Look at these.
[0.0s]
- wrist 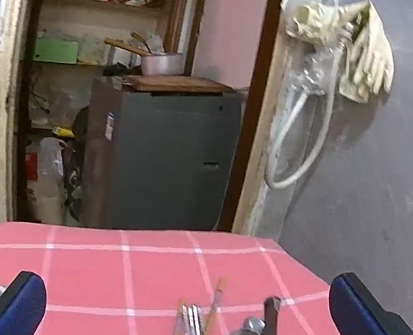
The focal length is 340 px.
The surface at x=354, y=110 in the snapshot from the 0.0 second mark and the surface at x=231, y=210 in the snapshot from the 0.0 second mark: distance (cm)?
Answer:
50.2 cm.
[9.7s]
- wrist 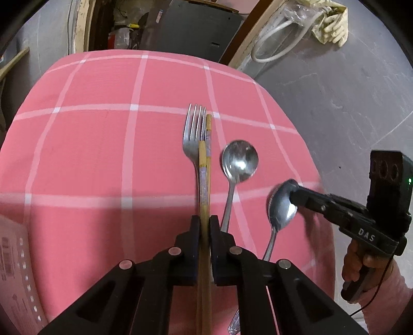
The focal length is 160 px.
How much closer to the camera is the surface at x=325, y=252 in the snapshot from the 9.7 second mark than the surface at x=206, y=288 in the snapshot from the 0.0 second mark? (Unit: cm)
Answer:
24.8 cm.
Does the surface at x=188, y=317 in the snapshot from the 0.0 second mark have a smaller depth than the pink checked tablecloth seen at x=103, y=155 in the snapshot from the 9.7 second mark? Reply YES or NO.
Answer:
NO.
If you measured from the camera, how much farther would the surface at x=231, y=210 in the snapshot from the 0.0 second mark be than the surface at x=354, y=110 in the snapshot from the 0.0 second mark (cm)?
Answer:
26.6 cm.
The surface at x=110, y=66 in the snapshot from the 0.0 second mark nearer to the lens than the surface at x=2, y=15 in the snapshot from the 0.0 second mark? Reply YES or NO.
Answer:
NO.
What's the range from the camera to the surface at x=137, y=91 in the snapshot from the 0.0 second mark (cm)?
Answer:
115.9 cm.
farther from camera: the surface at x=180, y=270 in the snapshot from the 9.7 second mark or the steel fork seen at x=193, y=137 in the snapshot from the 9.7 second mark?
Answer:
The steel fork seen at x=193, y=137 in the snapshot from the 9.7 second mark.
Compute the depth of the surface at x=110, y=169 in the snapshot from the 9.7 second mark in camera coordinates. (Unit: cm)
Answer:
12.0 cm.
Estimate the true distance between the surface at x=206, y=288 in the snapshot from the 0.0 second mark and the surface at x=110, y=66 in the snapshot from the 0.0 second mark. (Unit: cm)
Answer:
169.3 cm.
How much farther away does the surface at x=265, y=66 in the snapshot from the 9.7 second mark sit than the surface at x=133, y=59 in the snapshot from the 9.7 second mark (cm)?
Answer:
44.0 cm.
